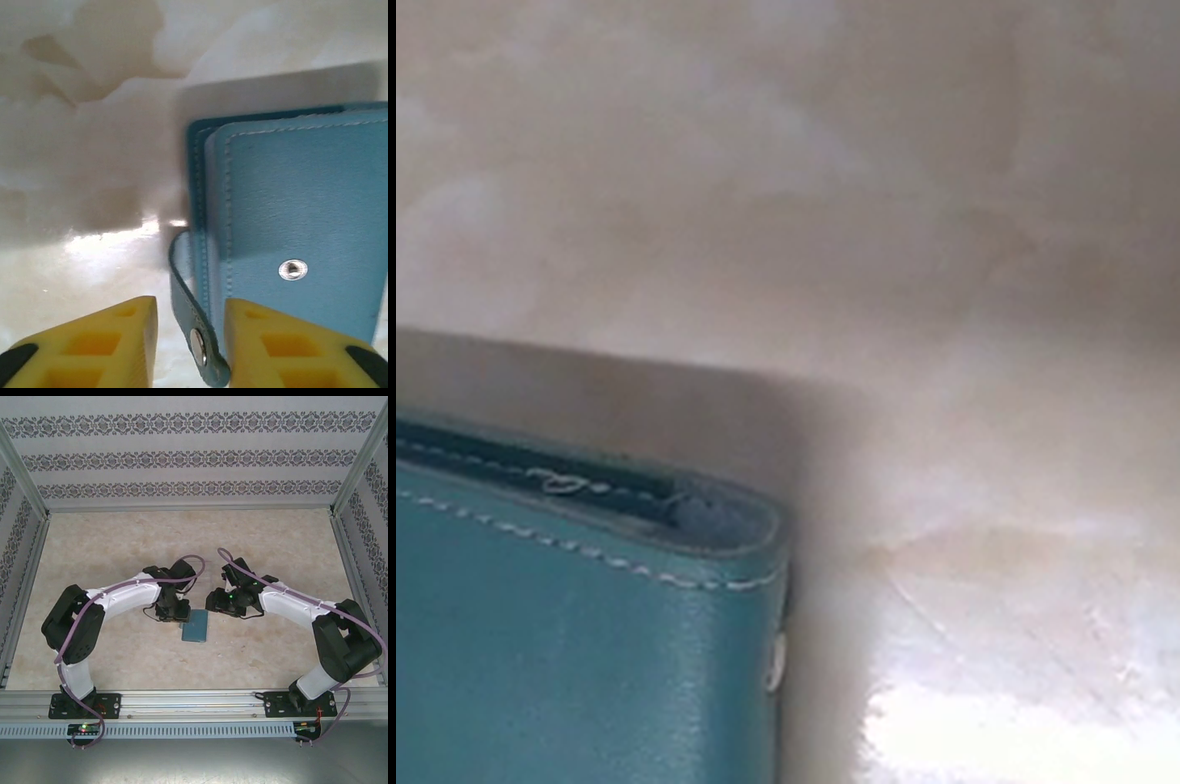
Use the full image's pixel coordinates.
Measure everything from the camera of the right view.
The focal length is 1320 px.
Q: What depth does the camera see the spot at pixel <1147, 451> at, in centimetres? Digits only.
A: 12.7
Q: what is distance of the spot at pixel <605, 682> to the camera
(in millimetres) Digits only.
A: 137
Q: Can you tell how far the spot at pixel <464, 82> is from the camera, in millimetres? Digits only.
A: 154
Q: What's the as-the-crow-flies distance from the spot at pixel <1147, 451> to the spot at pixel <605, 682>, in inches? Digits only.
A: 2.3
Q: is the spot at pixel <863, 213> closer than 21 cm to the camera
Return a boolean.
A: true
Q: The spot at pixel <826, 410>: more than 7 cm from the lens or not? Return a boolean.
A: true
